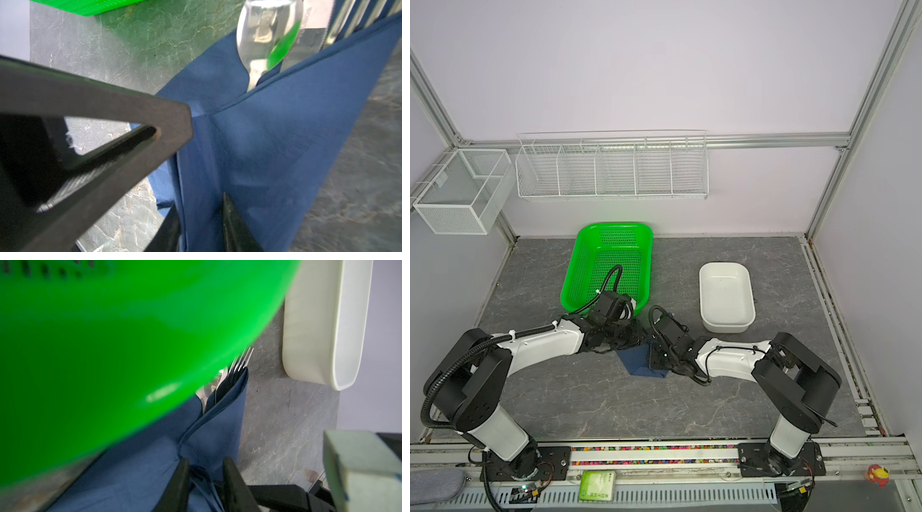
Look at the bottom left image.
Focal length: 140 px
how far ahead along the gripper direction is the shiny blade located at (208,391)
Around 2.5 in forward.
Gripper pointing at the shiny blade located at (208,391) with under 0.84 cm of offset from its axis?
no
